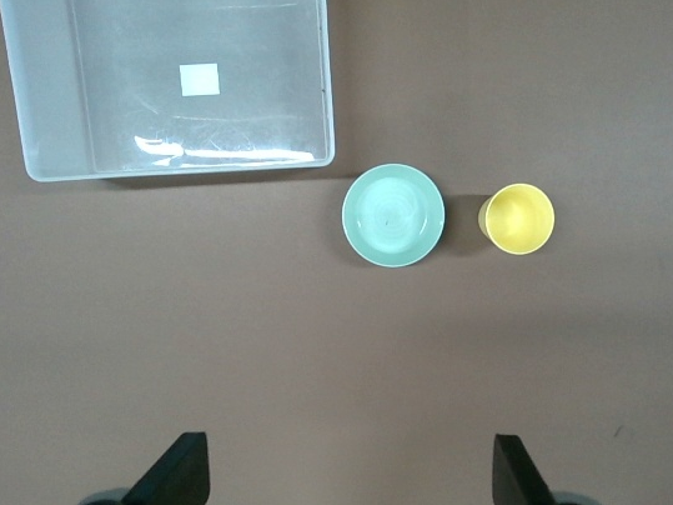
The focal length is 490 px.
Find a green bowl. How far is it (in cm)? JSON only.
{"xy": [392, 215], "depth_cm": 60.8}
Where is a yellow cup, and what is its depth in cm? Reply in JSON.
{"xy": [517, 218], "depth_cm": 59.6}
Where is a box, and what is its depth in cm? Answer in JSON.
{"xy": [145, 74], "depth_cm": 57.8}
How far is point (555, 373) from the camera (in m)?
0.641
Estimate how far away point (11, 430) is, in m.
0.634
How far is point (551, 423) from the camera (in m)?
0.651
